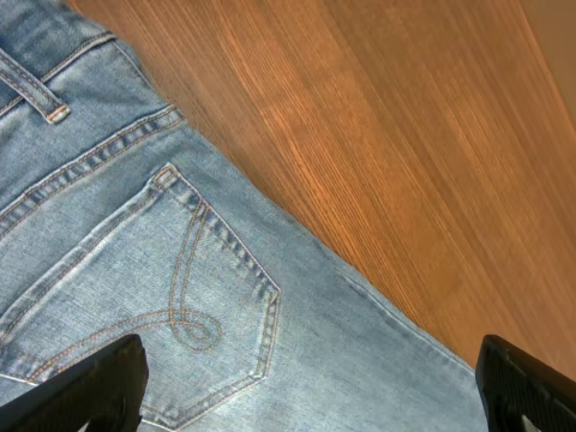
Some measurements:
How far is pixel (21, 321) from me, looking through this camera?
0.238 m
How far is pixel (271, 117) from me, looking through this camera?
0.309 m
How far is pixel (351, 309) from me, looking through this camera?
0.320 m
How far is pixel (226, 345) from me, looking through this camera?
0.280 m
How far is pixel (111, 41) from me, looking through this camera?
0.270 m
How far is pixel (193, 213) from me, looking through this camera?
0.280 m
